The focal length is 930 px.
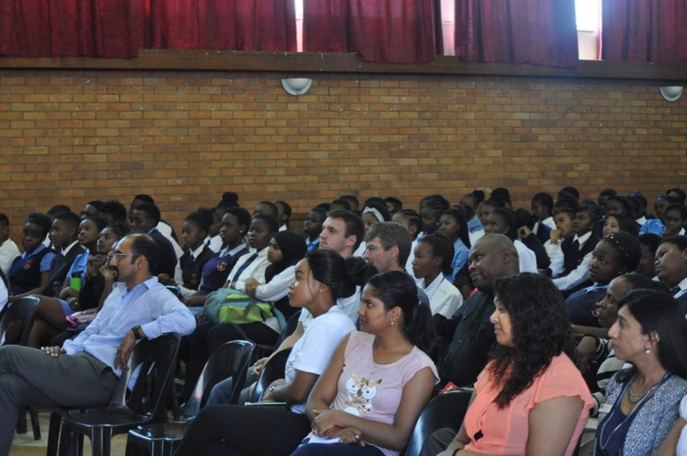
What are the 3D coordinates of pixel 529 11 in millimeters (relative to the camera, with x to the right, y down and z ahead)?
(2130, -2485, 10680)

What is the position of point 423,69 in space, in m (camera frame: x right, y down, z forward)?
(0.90, -1.78, 10.46)

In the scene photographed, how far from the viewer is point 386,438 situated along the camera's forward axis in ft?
10.6

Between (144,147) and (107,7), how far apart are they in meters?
1.48

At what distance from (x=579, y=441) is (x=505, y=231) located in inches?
154

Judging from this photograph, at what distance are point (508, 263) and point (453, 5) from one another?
679 centimetres

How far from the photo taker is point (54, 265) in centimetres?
711

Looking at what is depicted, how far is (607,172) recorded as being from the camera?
11.4m

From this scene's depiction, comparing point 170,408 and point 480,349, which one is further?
point 170,408

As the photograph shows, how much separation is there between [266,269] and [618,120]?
6819mm

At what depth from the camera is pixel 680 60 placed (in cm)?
1129

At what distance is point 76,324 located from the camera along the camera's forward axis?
574cm

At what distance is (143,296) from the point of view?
4668 millimetres

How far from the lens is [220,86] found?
1001 centimetres

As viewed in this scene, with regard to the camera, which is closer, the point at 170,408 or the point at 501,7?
the point at 170,408

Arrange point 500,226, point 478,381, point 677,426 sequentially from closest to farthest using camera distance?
point 677,426 < point 478,381 < point 500,226

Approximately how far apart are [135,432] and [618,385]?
200cm

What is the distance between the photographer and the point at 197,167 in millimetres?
10031

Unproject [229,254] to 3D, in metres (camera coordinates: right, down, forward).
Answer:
(-0.83, 0.19, 6.82)

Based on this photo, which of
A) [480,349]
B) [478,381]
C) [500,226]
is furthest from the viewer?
[500,226]

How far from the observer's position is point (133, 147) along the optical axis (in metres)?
9.84

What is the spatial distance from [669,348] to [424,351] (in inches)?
39.4

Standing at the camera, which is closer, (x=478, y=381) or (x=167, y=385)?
(x=478, y=381)
